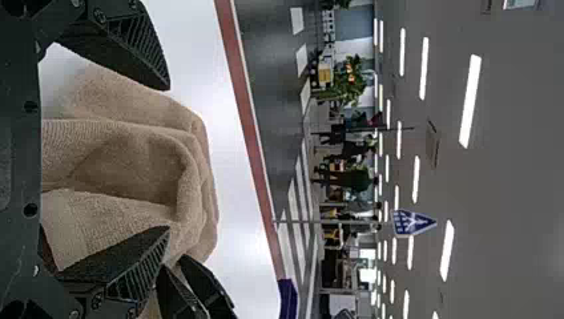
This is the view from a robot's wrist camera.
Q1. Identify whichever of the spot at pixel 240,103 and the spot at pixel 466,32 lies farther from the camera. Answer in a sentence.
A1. Out of the spot at pixel 240,103 and the spot at pixel 466,32, the one further from the camera is the spot at pixel 466,32.

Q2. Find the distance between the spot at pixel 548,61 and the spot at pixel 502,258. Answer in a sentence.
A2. The vector from the spot at pixel 548,61 to the spot at pixel 502,258 has a length of 215 centimeters.

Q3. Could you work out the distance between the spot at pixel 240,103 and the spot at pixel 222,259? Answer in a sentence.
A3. The spot at pixel 240,103 and the spot at pixel 222,259 are 255 centimeters apart.

